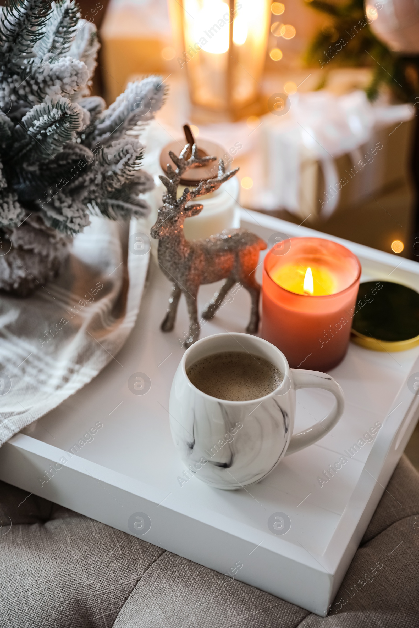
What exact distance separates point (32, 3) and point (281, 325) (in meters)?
0.43

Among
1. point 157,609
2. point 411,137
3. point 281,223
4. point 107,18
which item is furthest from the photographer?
point 107,18

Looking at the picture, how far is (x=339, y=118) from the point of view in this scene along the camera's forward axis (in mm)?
1389

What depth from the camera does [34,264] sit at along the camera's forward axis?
72 cm

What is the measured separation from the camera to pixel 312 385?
1.69 ft

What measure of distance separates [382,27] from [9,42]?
0.81 metres

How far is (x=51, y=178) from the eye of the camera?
2.17 feet

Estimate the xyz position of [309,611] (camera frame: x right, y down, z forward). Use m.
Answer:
(0.09, 0.28, 0.51)

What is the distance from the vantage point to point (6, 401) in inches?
24.4

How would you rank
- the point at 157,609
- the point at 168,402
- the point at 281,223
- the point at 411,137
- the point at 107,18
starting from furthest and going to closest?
1. the point at 107,18
2. the point at 411,137
3. the point at 281,223
4. the point at 168,402
5. the point at 157,609

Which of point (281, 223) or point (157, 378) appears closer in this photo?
point (157, 378)

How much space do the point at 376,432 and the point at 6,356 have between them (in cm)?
44

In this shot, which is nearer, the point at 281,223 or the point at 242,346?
the point at 242,346

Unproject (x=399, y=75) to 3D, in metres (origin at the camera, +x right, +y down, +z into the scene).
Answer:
(0.45, -0.56, 1.29)

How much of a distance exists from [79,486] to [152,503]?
0.09 metres

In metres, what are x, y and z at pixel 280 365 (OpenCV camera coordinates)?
(0.07, 0.05, 0.51)

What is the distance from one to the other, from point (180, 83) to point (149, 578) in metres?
1.57

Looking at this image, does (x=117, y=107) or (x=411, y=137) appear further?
(x=411, y=137)

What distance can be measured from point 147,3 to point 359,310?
5.21 feet

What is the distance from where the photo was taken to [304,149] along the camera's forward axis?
1.37 m

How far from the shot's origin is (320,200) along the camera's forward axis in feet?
4.74

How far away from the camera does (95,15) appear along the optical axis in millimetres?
1486

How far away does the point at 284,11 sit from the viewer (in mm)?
1724
